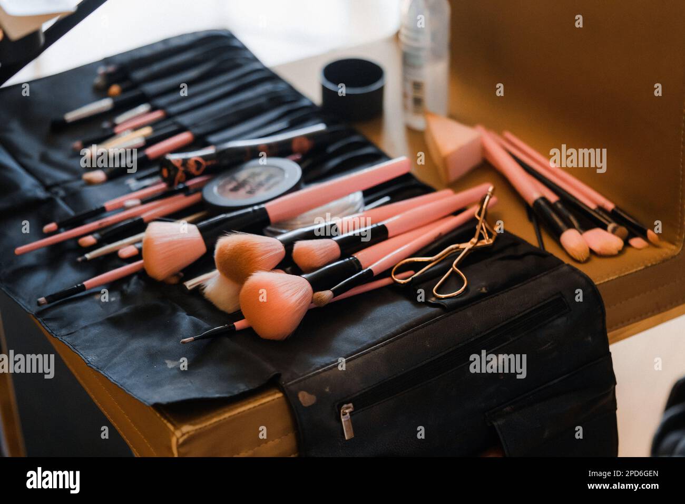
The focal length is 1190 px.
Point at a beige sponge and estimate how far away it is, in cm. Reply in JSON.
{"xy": [452, 146], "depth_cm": 85.4}
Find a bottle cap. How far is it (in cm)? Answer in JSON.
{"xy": [353, 89], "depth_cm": 92.9}
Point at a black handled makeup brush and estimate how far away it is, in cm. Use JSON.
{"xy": [243, 152], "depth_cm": 84.5}
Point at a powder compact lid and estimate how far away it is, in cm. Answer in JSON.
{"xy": [252, 183], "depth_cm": 82.3}
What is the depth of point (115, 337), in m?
0.716
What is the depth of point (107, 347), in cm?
70.9
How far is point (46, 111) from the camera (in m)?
0.926
